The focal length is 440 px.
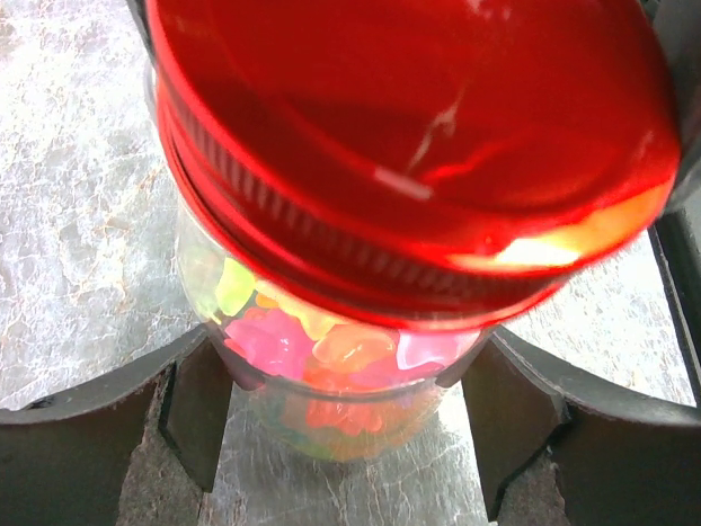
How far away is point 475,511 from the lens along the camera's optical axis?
0.490 ft

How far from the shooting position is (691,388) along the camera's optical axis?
6.88 inches

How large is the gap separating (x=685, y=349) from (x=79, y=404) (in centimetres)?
21.8

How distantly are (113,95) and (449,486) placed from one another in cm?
25.3

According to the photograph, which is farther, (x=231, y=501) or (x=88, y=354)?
(x=88, y=354)

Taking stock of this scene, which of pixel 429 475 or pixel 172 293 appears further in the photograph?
pixel 172 293

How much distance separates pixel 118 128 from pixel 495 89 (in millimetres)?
228

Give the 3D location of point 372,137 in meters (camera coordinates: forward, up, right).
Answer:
(0.053, 0.015, 0.003)

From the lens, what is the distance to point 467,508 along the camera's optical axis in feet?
0.491

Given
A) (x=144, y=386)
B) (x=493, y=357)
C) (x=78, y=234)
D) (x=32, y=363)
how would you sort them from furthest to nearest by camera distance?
(x=78, y=234), (x=32, y=363), (x=493, y=357), (x=144, y=386)

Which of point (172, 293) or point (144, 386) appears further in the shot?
point (172, 293)

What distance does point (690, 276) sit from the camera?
0.669 ft

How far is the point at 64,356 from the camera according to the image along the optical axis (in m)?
0.170

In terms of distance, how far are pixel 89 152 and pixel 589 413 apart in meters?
0.241

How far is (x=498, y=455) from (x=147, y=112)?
0.232 m

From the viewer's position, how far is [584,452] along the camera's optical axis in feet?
0.214

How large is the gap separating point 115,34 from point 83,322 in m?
0.190

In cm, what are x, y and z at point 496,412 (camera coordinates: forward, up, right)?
(10.6, -3.6, 3.5)

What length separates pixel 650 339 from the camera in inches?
7.22

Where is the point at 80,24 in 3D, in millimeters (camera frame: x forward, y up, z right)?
(271, 147, -166)

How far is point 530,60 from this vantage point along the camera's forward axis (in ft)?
0.175

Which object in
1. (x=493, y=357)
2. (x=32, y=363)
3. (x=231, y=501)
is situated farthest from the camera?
(x=32, y=363)

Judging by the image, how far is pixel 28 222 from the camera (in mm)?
199
